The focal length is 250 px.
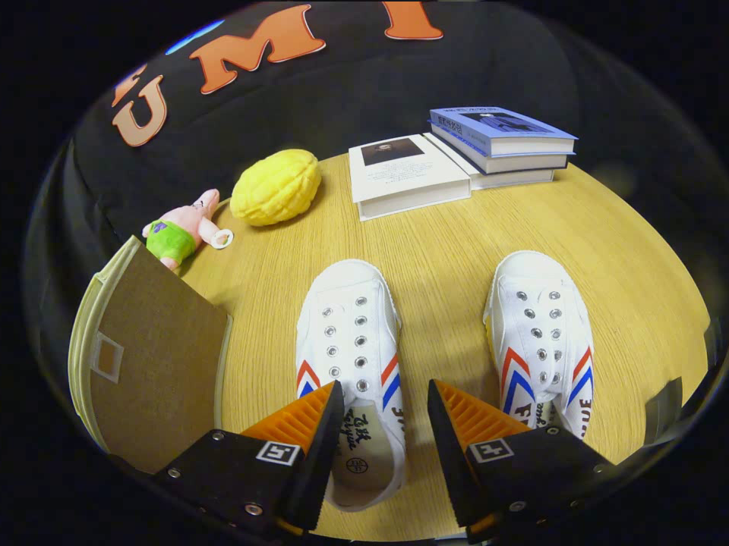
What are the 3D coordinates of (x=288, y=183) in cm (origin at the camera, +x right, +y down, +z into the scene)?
(-11.4, -15.1, 33.3)

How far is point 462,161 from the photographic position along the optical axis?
327 millimetres

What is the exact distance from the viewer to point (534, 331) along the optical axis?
13.2 centimetres

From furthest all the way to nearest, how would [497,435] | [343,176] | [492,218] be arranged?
1. [343,176]
2. [492,218]
3. [497,435]

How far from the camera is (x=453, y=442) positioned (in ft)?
0.246

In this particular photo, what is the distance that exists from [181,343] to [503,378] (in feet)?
0.916

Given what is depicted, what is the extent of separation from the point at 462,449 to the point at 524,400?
0.220 ft

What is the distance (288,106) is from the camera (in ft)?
1.619

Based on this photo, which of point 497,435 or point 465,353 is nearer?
point 497,435

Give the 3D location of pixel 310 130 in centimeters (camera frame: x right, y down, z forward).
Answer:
(-15.6, -44.5, 56.0)

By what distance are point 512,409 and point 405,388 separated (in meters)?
0.089

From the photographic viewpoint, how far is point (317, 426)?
9.1 centimetres

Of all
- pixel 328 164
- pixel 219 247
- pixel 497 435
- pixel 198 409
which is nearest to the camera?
pixel 497 435

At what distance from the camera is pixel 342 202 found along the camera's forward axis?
1.292 ft

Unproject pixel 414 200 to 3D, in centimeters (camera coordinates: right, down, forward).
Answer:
(6.6, -11.3, 31.9)

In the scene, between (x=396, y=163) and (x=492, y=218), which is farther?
(x=396, y=163)

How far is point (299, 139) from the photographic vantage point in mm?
581

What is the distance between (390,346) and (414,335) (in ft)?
0.172

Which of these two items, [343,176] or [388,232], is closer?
[388,232]

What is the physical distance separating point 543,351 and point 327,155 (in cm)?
70.7

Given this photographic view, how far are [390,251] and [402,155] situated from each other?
242 millimetres

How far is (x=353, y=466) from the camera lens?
0.331ft

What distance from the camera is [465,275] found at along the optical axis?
9.11 inches
